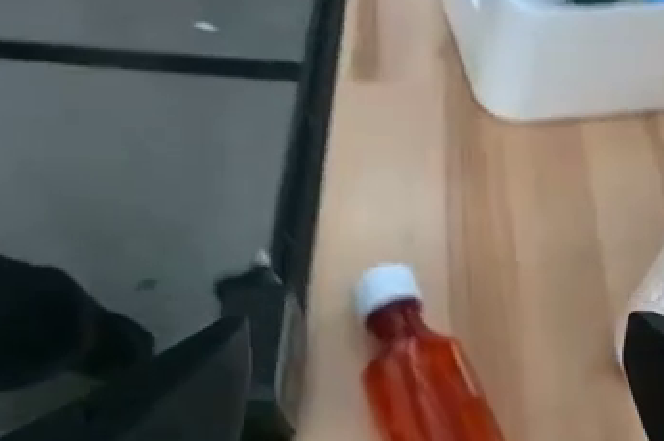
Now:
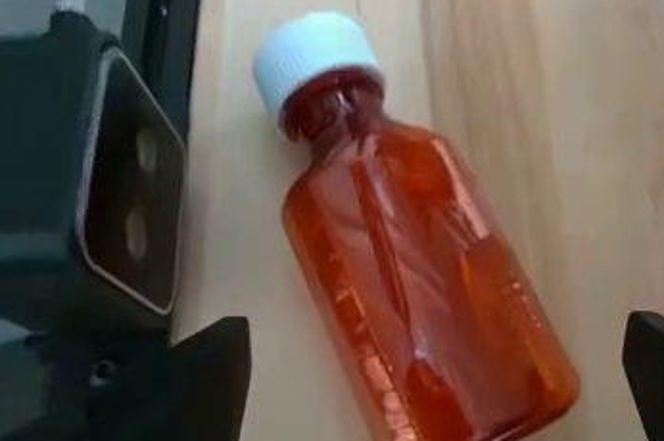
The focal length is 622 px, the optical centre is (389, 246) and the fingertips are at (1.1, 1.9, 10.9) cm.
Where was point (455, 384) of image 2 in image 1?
out of view
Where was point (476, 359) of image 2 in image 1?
out of view
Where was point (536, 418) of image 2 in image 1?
out of view
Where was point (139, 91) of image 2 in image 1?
[297, 312]
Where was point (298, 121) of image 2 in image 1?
[374, 327]
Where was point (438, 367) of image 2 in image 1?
out of view
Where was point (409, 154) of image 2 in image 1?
[436, 349]
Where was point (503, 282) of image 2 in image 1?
[484, 424]
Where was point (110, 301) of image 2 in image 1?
[279, 424]
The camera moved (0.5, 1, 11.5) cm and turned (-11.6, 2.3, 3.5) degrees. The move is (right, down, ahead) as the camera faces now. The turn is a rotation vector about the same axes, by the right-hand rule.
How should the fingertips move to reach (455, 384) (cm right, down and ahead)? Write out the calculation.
Same point in image 1: out of view, so can't triangulate
Depth by eye ≈ 11.8 cm
Right of the camera = (x − centre x) × depth / focal length = (455 − 389) × 11.8 / 622 = 1.3 cm
Down from the camera = (y − centre y) × depth / focal length = (384 − 246) × 11.8 / 622 = 2.6 cm
From the fingertips = (right, down, depth) − fingertips = (1.3, 2.6, 11.8) − (1.1, 1.9, 10.9) = (0.2, 0.7, 0.9) cm
Between the fingers? maybe
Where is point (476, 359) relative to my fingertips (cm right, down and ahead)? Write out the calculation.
Same point in image 1: out of view, so can't triangulate
Depth by eye ≈ 12.0 cm
Right of the camera = (x − centre x) × depth / focal length = (476 − 389) × 12.0 / 622 = 1.7 cm
Down from the camera = (y − centre y) × depth / focal length = (359 − 246) × 12.0 / 622 = 2.2 cm
From the fingertips = (right, down, depth) − fingertips = (1.7, 2.2, 12.0) − (1.1, 1.9, 10.9) = (0.6, 0.3, 1.1) cm
Between the fingers? maybe
